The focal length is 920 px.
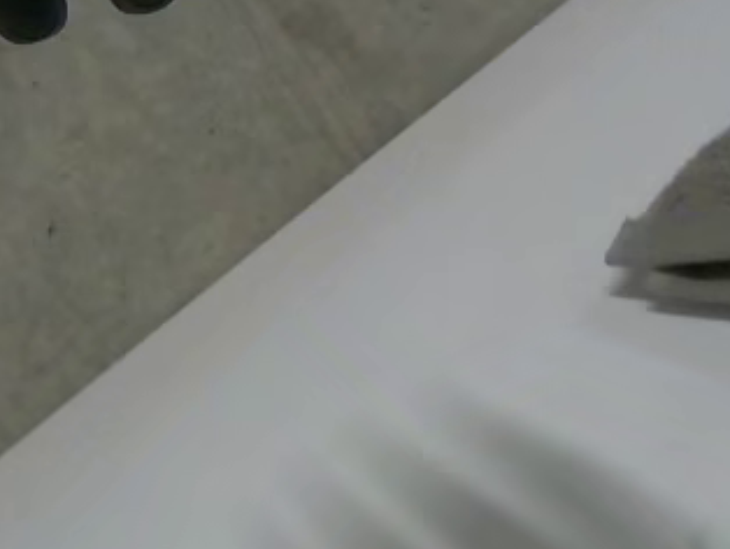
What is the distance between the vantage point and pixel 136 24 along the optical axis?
0.644 m

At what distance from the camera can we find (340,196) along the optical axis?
66.9 cm

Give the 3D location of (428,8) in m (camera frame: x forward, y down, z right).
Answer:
(0.723, -0.210, 0.051)

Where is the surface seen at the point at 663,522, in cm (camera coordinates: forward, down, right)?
(21.6, 6.0, 7.3)

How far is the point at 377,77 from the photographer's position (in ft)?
2.342

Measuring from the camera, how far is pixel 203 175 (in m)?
0.673

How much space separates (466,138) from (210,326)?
206 millimetres

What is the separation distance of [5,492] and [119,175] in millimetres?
225

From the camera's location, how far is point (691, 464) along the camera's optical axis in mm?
226

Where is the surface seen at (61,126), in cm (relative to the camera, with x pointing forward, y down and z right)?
(63.5, -10.0, -20.5)

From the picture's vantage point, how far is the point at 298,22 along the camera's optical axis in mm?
686

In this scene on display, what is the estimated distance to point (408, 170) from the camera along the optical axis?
61.7 cm

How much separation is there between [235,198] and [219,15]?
0.132 meters

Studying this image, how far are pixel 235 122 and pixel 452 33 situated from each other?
19.1 cm

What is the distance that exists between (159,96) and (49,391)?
0.220 metres

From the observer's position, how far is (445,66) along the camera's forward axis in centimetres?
73.3

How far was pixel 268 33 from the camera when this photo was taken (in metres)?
0.679
